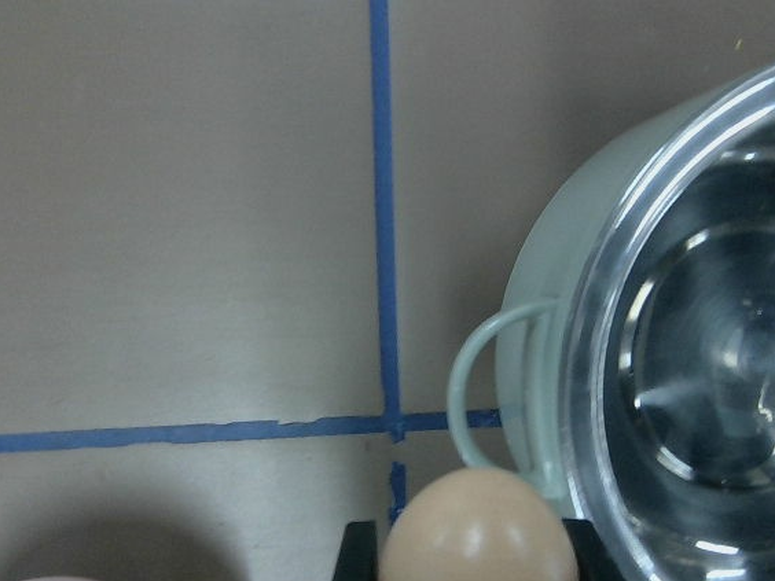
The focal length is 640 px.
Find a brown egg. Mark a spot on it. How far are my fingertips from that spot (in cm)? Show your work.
Where the fingertips would meet: pixel (466, 560), depth: about 16.0 cm
Brown egg: pixel (478, 573), depth: about 13.4 cm
Ahead = object depth - fingertip depth = 13.4 - 16.0 = -2.6 cm
Right of the fingertips: about 0.1 cm
Down from the fingertips: about -0.7 cm
Total distance = sqrt(ahead^2 + right^2 + down^2) = sqrt((-2.6)^2 + 0.1^2 + (-0.7)^2) = 2.7 cm
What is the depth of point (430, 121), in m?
0.339
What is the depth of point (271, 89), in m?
0.335
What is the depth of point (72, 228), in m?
0.337
